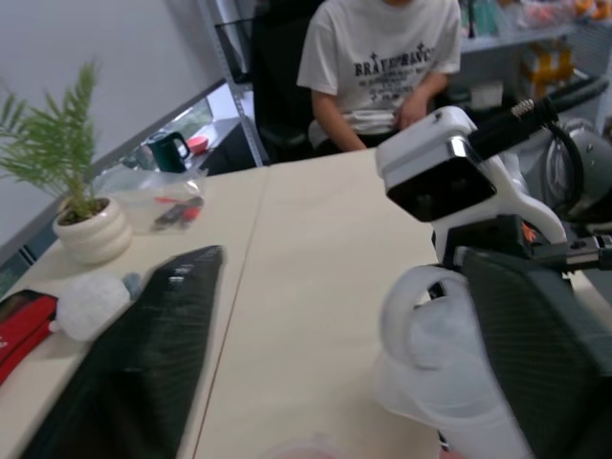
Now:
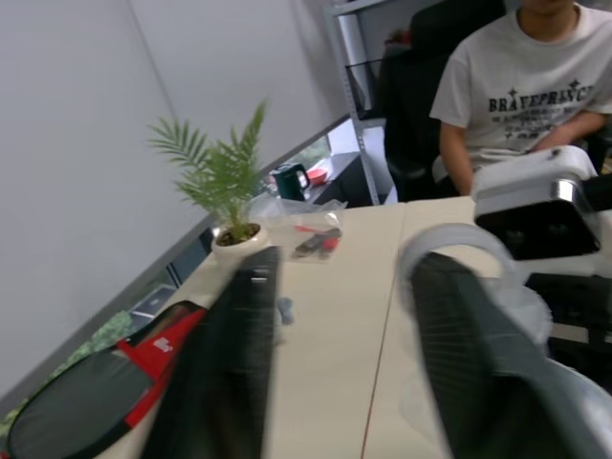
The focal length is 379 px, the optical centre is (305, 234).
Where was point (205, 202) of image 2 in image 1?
[32, 177]
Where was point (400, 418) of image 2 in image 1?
[241, 374]
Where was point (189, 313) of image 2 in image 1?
[29, 302]
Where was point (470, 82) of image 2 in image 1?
[334, 44]
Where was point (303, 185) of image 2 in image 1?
[183, 155]
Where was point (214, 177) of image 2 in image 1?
[39, 148]
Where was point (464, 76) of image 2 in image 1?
[329, 43]
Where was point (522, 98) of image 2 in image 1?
[382, 62]
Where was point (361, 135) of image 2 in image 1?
[240, 99]
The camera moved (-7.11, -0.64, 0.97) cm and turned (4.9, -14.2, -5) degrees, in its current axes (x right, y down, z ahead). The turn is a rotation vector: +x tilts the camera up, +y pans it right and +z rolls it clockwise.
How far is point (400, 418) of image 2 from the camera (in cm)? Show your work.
In image 1: (241, 374)
Lens distortion: small
Without the rotation = (241, 374) rotated by (-4.9, 14.2, 5) degrees = (321, 408)
Disparity in x = 321 - 400 = -79 px
Pixels from centre = 321 - 305 = 16 px
Depth = (focal length * move right - pixels from centre * move ahead) / disparity = (379 * (-7.11) - 16 * 0.97) / (-79) = (-2694.69 - 15.52) / (-79) = -2710.21 / (-79) = 34.3 cm
